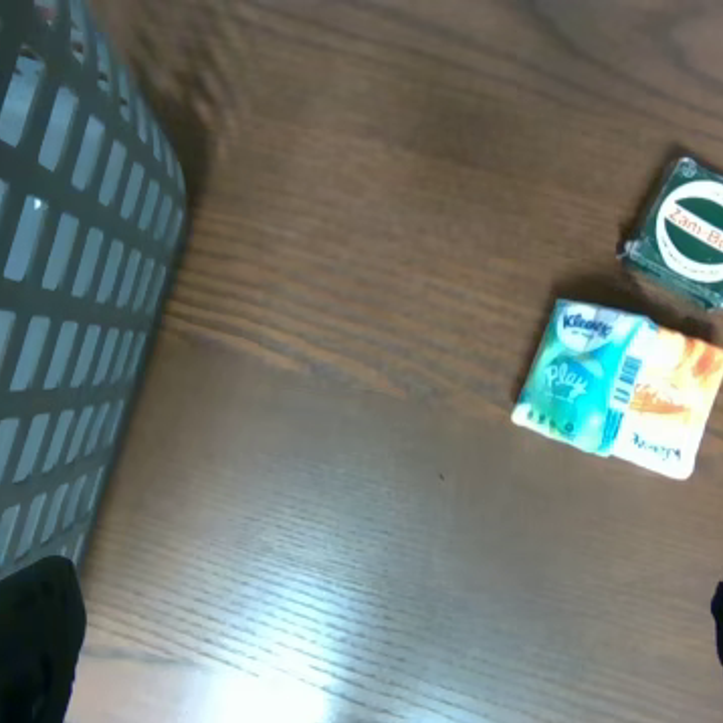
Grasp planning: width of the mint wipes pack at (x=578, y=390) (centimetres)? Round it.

Around 5 cm across.

